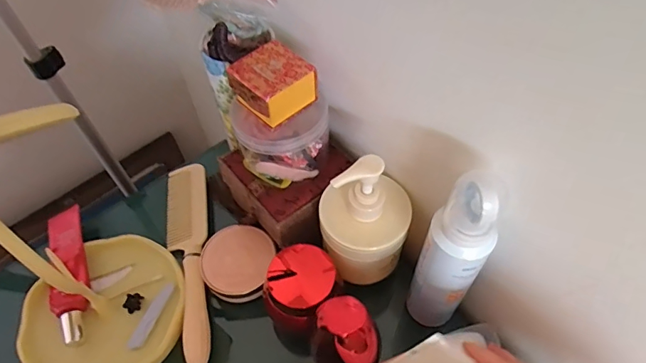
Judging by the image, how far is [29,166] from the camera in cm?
69.6

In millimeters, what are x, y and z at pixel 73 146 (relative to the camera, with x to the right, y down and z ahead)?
(-414, -57, 741)

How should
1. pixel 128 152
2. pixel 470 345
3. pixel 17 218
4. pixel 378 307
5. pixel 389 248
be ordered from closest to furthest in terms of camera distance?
pixel 470 345 < pixel 389 248 < pixel 378 307 < pixel 17 218 < pixel 128 152

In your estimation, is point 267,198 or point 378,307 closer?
point 267,198

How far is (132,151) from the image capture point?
891 mm

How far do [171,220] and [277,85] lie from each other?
0.229 meters

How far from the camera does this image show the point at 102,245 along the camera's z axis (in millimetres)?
456

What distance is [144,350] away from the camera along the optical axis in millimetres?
396

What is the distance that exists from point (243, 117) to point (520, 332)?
0.325 meters

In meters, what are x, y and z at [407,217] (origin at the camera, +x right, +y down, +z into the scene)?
(0.071, 0.030, 0.375)

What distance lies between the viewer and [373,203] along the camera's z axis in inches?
14.21

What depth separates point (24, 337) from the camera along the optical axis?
40.9 centimetres

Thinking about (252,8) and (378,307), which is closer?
(252,8)

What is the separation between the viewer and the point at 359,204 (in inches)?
14.28

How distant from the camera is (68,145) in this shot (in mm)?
730

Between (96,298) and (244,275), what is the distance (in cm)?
13.4

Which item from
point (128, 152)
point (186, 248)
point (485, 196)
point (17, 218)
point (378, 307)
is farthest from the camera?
point (128, 152)

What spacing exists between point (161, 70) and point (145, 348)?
1.887ft

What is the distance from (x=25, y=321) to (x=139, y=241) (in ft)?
0.393

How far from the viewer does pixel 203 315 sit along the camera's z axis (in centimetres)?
41.1

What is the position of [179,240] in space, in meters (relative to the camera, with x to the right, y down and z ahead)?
(-0.149, 0.062, 0.465)

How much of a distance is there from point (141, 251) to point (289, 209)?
17.2 cm
